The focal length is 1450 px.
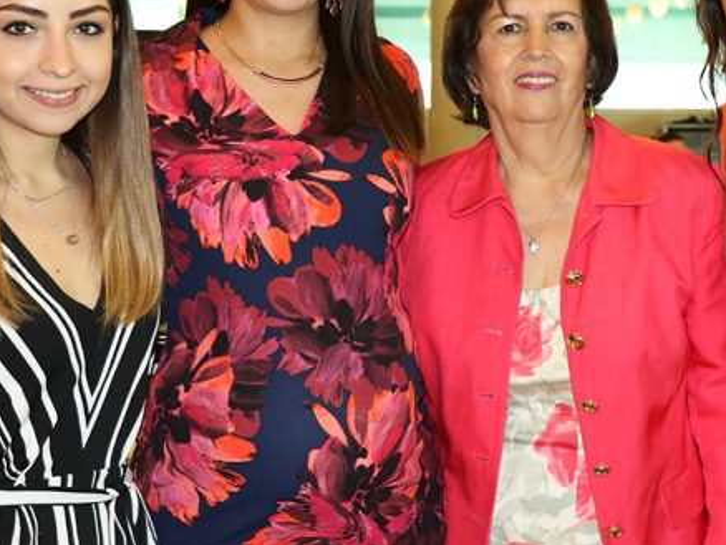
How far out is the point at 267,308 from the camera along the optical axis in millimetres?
2222

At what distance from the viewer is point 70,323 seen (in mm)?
1970

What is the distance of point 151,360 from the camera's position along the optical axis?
2095 mm

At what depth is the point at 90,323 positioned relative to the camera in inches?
78.4

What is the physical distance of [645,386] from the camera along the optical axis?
2.29 metres

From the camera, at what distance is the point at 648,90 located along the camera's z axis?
526 inches

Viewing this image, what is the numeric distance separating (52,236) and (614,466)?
921mm

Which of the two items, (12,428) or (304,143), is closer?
(12,428)

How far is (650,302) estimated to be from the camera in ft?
7.59

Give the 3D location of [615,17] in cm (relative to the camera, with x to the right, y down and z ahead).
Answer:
(228, -230, 1289)

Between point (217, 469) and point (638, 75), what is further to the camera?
point (638, 75)

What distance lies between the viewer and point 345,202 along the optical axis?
2.29 m

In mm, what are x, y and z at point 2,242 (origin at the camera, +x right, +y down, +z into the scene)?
(-477, -40, 1945)

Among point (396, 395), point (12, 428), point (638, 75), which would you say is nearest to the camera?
point (12, 428)

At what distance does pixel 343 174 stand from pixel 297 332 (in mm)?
271

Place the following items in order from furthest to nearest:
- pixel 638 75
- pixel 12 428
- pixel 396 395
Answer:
1. pixel 638 75
2. pixel 396 395
3. pixel 12 428

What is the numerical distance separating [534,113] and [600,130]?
0.53 ft

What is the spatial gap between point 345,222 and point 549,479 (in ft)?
1.70

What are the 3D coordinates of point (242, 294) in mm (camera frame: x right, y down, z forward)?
(-182, 33, 2219)

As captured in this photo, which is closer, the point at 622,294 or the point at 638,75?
the point at 622,294

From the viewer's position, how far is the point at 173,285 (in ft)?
7.36

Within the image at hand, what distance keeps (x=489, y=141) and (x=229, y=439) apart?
69cm

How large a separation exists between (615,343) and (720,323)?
0.18 m
